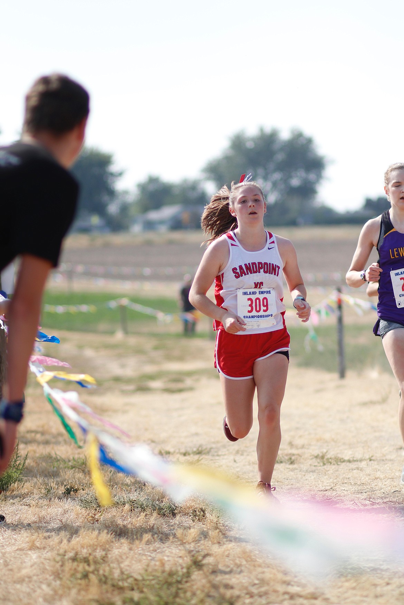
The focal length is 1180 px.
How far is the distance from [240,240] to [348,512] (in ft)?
6.32

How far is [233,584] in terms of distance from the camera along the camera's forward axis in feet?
16.2

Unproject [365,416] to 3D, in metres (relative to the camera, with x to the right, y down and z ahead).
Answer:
(1.81, 1.27, 13.03)

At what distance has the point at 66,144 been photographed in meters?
4.11

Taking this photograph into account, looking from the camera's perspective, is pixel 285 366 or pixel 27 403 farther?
pixel 27 403

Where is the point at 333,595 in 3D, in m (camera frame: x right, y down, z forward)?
(0.53, 1.18, 4.72)

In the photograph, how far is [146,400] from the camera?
1719cm

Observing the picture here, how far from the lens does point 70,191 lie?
3818 millimetres

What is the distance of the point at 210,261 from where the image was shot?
7.53 m

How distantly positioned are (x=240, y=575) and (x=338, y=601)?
594 millimetres

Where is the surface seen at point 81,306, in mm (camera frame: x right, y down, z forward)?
(-4653, 160, 45469)

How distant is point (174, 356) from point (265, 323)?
18.6m

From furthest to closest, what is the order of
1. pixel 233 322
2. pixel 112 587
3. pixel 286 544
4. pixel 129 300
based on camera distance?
pixel 129 300 > pixel 233 322 > pixel 286 544 > pixel 112 587

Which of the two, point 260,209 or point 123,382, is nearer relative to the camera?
point 260,209

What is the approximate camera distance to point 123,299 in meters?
36.6

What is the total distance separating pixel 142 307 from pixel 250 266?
3711 cm

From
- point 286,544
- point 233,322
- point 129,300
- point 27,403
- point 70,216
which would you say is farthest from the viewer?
point 129,300

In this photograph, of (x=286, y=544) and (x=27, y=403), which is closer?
(x=286, y=544)

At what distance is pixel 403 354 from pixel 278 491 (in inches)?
48.4

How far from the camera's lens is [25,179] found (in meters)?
3.72

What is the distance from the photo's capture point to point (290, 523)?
6363 mm

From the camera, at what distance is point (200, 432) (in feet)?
40.6

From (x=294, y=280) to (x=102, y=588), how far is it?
3514mm
